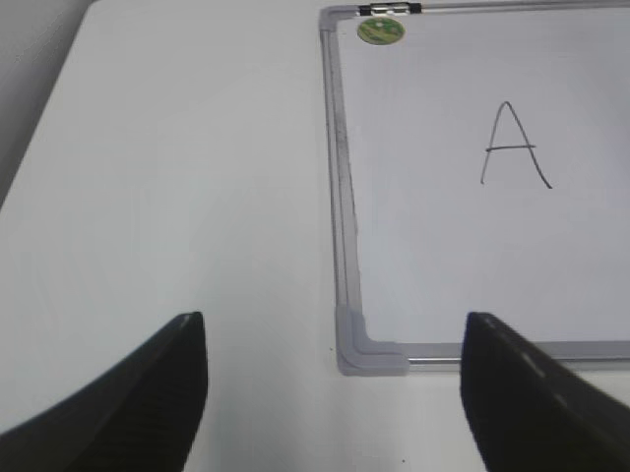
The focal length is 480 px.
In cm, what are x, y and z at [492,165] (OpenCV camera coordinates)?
(16.2, -5.0, 44.2)

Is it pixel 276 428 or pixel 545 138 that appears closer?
pixel 276 428

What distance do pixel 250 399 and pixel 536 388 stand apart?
277 millimetres

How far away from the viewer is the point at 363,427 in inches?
12.44

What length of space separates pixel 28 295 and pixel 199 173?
17.1 cm

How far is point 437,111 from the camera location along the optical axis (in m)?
0.488

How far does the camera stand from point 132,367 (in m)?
0.090

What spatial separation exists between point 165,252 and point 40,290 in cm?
9.9

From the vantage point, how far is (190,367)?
0.107 m

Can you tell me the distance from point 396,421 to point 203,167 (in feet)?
0.917

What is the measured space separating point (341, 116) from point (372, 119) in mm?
32

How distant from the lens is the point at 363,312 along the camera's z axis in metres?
0.363

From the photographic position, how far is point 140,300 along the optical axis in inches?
14.90

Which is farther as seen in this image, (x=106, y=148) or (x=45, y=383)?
(x=106, y=148)

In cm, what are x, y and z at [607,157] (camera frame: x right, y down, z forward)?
(26.5, -5.6, 44.2)

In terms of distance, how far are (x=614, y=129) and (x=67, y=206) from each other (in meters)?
0.511

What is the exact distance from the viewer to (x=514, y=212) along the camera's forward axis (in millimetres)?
411

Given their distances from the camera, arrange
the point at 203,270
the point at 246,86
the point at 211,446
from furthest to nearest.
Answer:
the point at 246,86 > the point at 203,270 > the point at 211,446

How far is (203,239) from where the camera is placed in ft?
1.345

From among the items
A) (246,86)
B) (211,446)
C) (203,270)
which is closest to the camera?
(211,446)

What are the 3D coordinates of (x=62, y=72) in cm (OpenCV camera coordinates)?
(-28.6, -16.7, 55.3)

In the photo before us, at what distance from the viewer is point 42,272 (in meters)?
0.396

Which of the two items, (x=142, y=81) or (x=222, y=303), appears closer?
(x=222, y=303)
